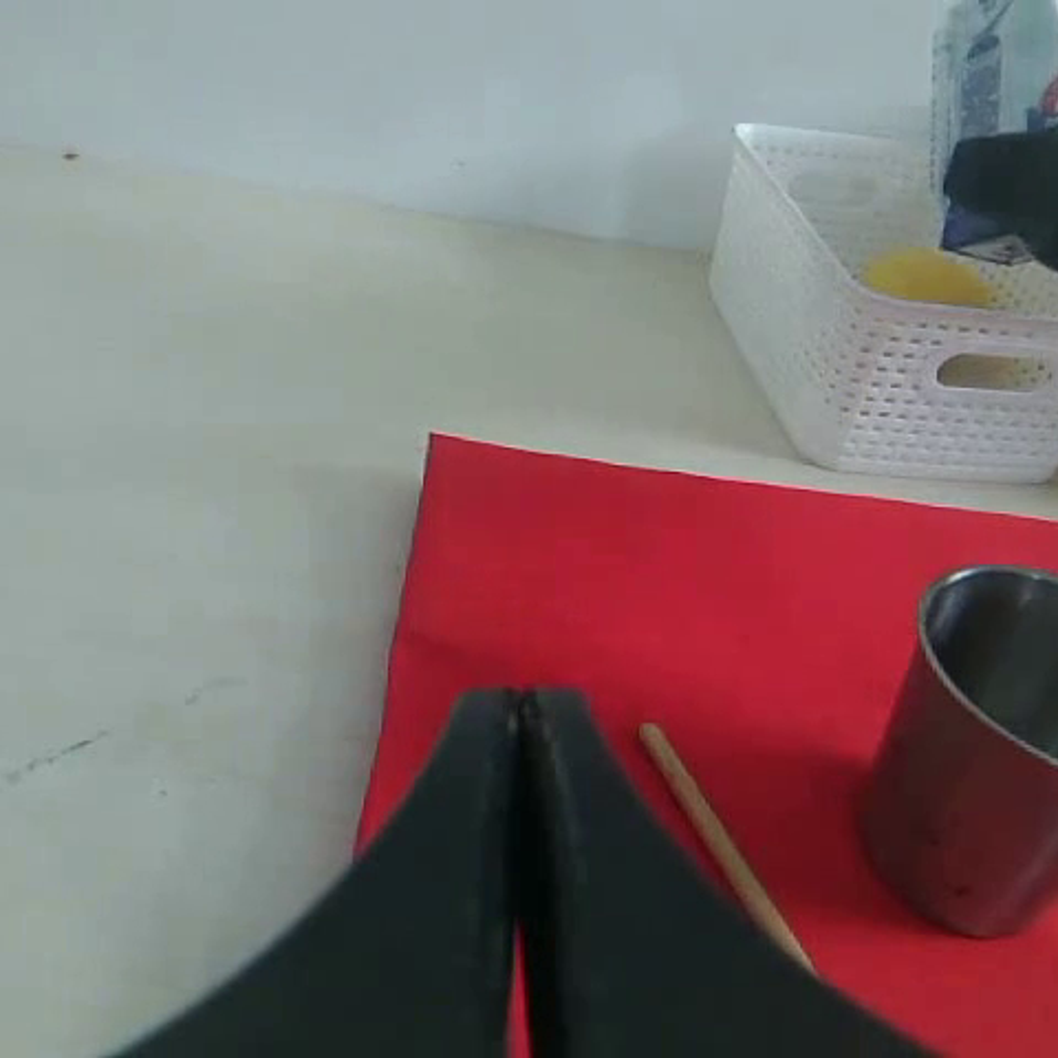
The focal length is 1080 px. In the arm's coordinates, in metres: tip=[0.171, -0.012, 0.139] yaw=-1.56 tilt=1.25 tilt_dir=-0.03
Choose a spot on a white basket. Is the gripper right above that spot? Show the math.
White basket: pixel (865, 391)
Where the gripper would land: below the picture
Gap right in the picture ~ 0.166 m
Gap up in the picture ~ 0.309 m
Picture right, in the arm's axes = (cos(yaw), sin(yaw)) = (cos(-1.56), sin(-1.56)) = (0.011, -1.000)
Picture up, in the arm's axes = (-sin(yaw), cos(yaw)) = (1.000, 0.011)
Move = gap right * picture right + gap up * picture up = 0.166 * (0.011, -1.000) + 0.309 * (1.000, 0.011) = (0.311, -0.163) m
Target = tip + move = (0.171, -0.012) + (0.311, -0.163) = (0.482, -0.175) m
Distance to move = sqrt(0.311**2 + (-0.163)**2) = 0.351 m
Lined up (within 0.02 m)? 0.351 >= 0.02, so no
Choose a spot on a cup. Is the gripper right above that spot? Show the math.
Cup: pixel (1052, 717)
Where the gripper would land: below the picture
Gap right in the picture ~ 0.174 m
Gap up in the picture ~ 0.132 m
Picture right, in the arm's axes = (cos(yaw), sin(yaw)) = (cos(-1.56), sin(-1.56)) = (0.011, -1.000)
Picture up, in the arm's axes = (-sin(yaw), cos(yaw)) = (1.000, 0.011)
Move = gap right * picture right + gap up * picture up = 0.174 * (0.011, -1.000) + 0.132 * (1.000, 0.011) = (0.134, -0.173) m
Target = tip + move = (0.171, -0.012) + (0.134, -0.173) = (0.305, -0.185) m
Distance to move = sqrt(0.134**2 + (-0.173)**2) = 0.219 m
Lined up (within 0.02 m)? 0.219 >= 0.02, so no
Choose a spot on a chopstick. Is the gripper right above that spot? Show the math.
Chopstick: pixel (684, 787)
Where the gripper would land: below the picture
Gap right in the picture ~ 0.072 m
Gap up in the picture ~ 0.121 m
Picture right, in the arm's axes = (cos(yaw), sin(yaw)) = (cos(-1.56), sin(-1.56)) = (0.011, -1.000)
Picture up, in the arm's axes = (-sin(yaw), cos(yaw)) = (1.000, 0.011)
Move = gap right * picture right + gap up * picture up = 0.072 * (0.011, -1.000) + 0.121 * (1.000, 0.011) = (0.122, -0.071) m
Target = tip + move = (0.171, -0.012) + (0.122, -0.071) = (0.293, -0.083) m
Distance to move = sqrt(0.122**2 + (-0.071)**2) = 0.141 m
Lined up (within 0.02 m)? 0.141 >= 0.02, so no
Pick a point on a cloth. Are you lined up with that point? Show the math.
Cloth: pixel (724, 611)
Where the gripper would land: below the picture
Gap right in the picture ~ 0.097 m
Gap up in the picture ~ 0.199 m
Picture right, in the arm's axes = (cos(yaw), sin(yaw)) = (cos(-1.56), sin(-1.56)) = (0.011, -1.000)
Picture up, in the arm's axes = (-sin(yaw), cos(yaw)) = (1.000, 0.011)
Move = gap right * picture right + gap up * picture up = 0.097 * (0.011, -1.000) + 0.199 * (1.000, 0.011) = (0.200, -0.095) m
Target = tip + move = (0.171, -0.012) + (0.200, -0.095) = (0.371, -0.107) m
Distance to move = sqrt(0.200**2 + (-0.095)**2) = 0.221 m
Lined up (within 0.02 m)? 0.221 >= 0.02, so no
